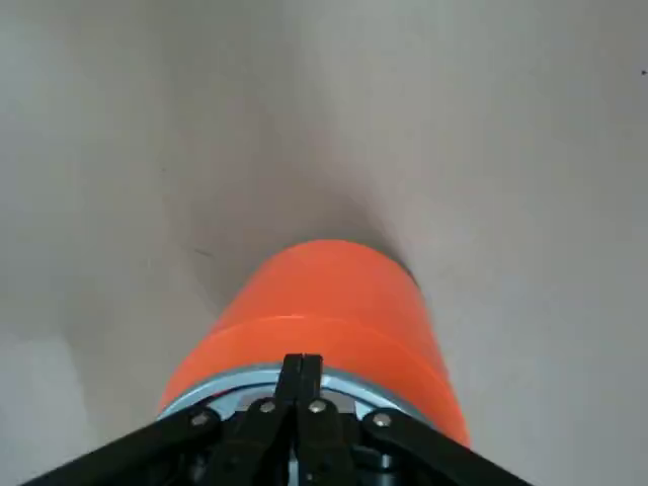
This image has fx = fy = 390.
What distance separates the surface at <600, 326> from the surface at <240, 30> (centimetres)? 41.0
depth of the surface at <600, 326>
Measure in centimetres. 35.7
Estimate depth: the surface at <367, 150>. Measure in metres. 0.336
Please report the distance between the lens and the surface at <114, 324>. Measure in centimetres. 40.0
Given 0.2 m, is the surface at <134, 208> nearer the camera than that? nope
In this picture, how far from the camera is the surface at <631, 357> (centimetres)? 36.2
